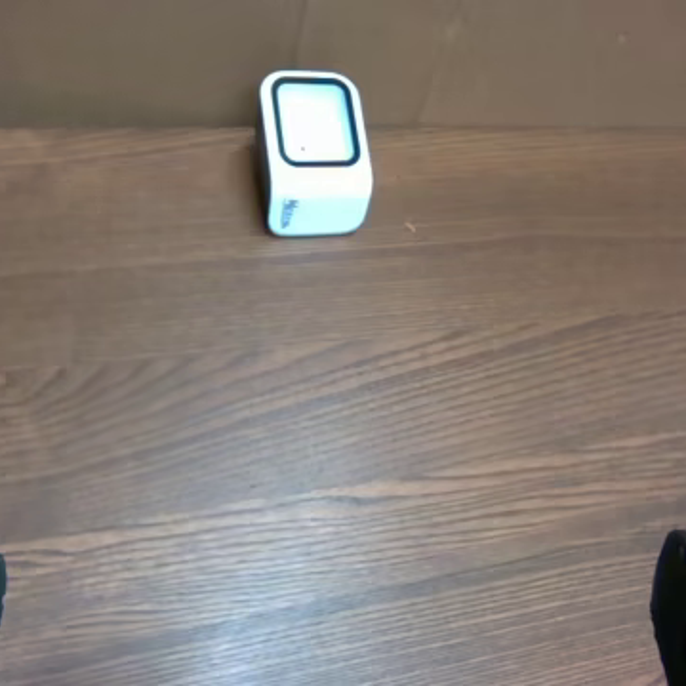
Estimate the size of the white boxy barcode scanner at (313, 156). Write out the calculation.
Actual size ≈ 14.0 cm
Endpoints: (303, 72), (324, 234)
Apparent size = √((324 − 303)² + (234 − 72)²) = 163 px
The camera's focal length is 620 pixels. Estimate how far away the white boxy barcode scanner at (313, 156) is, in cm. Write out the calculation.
Depth = focal length × actual size / apparent size = 620 × 14.0 / 163 = 53.3 cm
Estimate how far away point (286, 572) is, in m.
0.414
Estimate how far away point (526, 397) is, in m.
0.524
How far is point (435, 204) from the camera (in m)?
0.618
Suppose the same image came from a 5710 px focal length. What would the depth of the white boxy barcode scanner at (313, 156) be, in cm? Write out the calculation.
Depth = focal length × actual size / apparent size = 5710 × 14.0 / 163 = 490.4 cm
